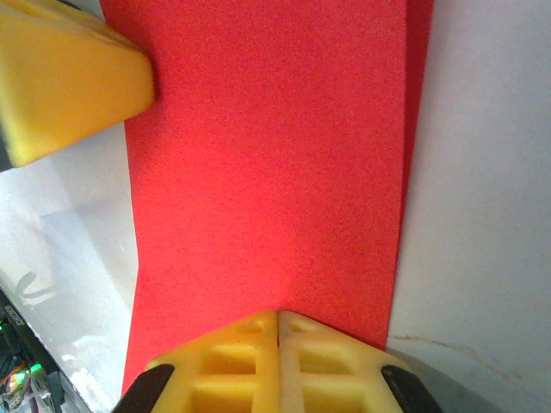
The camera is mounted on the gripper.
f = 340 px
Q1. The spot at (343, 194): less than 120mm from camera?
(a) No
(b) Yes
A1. (b) Yes

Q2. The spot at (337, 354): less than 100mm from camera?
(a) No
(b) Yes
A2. (b) Yes

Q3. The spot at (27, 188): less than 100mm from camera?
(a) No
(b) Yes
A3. (a) No

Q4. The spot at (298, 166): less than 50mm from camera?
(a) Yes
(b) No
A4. (b) No

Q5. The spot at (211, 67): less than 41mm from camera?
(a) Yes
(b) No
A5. (b) No

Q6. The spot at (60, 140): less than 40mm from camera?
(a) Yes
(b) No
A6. (b) No

